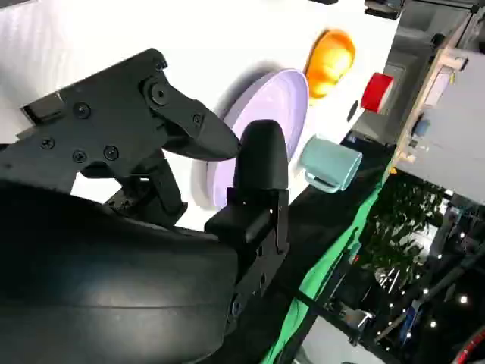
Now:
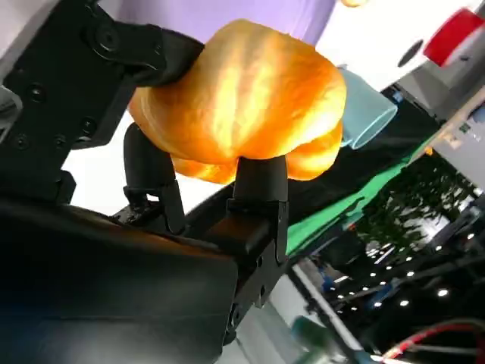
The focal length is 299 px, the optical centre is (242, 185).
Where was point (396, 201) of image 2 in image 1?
[383, 224]
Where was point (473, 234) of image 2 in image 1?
[463, 233]
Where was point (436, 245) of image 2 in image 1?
[436, 253]
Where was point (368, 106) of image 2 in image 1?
[343, 160]
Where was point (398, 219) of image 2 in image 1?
[392, 240]
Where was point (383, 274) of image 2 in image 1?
[401, 300]
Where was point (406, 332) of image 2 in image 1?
[449, 353]
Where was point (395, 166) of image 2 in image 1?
[373, 193]
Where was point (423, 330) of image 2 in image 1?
[464, 346]
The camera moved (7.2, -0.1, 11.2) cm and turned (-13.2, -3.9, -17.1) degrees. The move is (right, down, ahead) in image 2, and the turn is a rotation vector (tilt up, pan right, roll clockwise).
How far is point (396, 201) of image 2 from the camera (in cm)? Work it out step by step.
Match in image 1: (383, 224)
Lens distortion: small
Without the rotation = (383, 224) rotated by (13.2, 3.9, 17.1) degrees = (397, 199)
Shift in y = 199 - 201 = -2 px, too small to triangulate
Depth by eye ~ 378.2 cm
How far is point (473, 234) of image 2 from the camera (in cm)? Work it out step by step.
Match in image 1: (463, 233)
Lens distortion: small
Without the rotation = (463, 233) rotated by (13.2, 3.9, 17.1) degrees = (473, 232)
Shift in y = 232 - 234 = -2 px, too small to triangulate
Depth by eye ~ 401.2 cm
